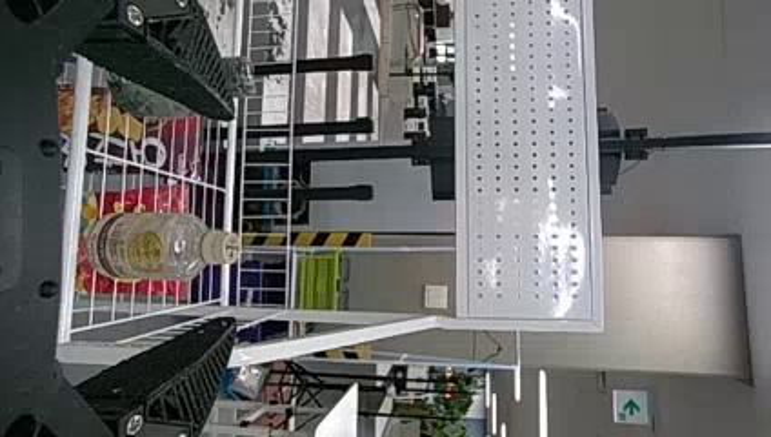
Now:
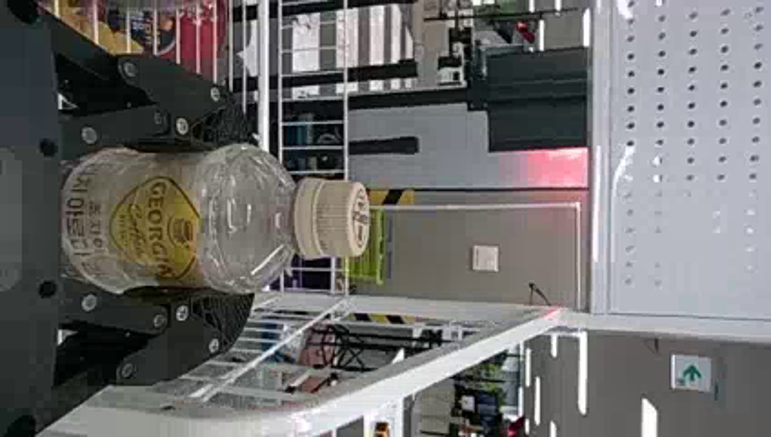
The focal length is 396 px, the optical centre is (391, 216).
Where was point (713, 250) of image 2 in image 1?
[533, 273]
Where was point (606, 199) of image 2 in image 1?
[465, 238]
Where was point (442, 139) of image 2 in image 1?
[398, 187]
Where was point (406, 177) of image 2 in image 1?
[363, 221]
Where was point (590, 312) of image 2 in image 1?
[457, 316]
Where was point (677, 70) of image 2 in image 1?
[506, 154]
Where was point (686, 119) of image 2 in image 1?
[513, 186]
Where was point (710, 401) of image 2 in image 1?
[649, 433]
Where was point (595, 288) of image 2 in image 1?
[458, 300]
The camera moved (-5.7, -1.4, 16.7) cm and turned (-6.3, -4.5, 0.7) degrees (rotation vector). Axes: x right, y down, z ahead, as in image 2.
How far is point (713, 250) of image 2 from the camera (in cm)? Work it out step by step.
Same point in image 1: (533, 273)
Lens distortion: small
Corrected for the turn = (533, 273) rotated by (6.3, 4.5, -0.7) degrees = (568, 228)
Shift in x = 568 - 713 = -145 px
Pixels from centre = 568 - 391 = 177 px
Depth = (focal length * move right - pixels from centre * move ahead) / shift = (396 * (-5.7) - 177 * 16.7) / (-145) = (-2257.2 - 2955.9) / (-145) = -5213.1 / (-145) = 36.0 cm
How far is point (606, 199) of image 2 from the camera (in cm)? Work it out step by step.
Same point in image 1: (465, 238)
Lens distortion: small
Corrected for the turn = (465, 238) rotated by (6.3, 4.5, -0.7) degrees = (498, 193)
Shift in x = 498 - 606 = -108 px
Pixels from centre = 498 - 391 = 107 px
Depth = (focal length * move right - pixels from centre * move ahead) / shift = (396 * (-5.7) - 107 * 16.7) / (-108) = (-2257.2 - 1786.9) / (-108) = -4044.1 / (-108) = 37.4 cm
